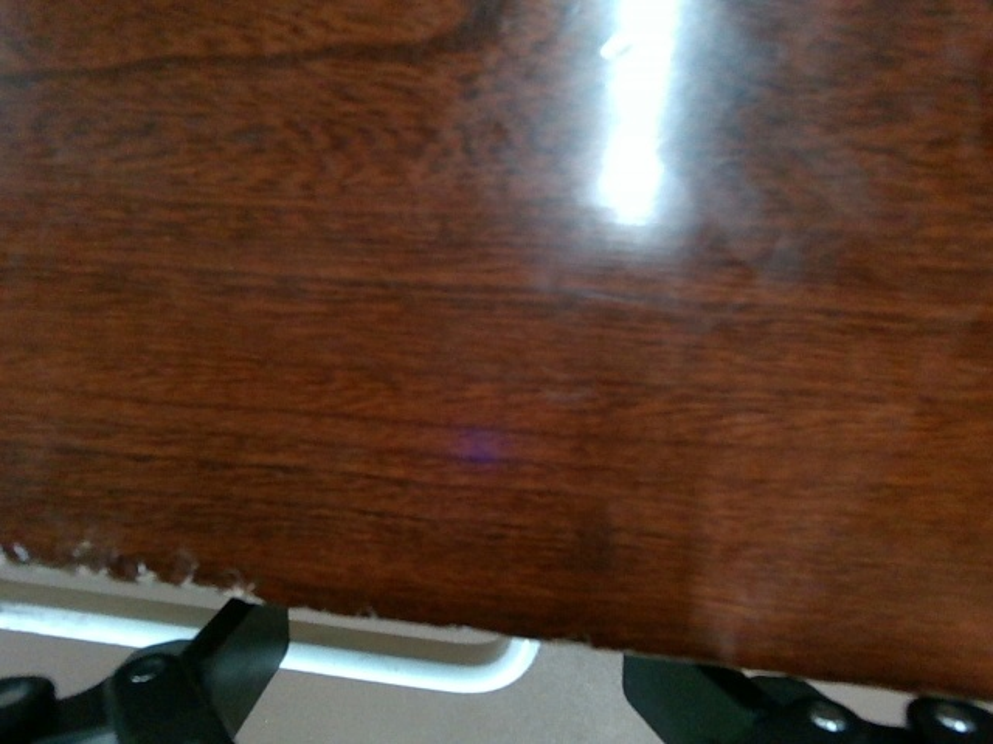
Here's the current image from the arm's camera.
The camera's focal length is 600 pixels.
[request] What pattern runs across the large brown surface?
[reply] Dark, streaky wood grain
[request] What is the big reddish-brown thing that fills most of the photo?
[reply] It looks like a glossy wooden or wood-look panel.
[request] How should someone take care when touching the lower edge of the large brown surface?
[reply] Touch it gently, because the edge looks rough and chipped and could splinter or flake.
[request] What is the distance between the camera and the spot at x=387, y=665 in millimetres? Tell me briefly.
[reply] Approximately 152mm.
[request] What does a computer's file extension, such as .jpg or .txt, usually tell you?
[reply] The type of file
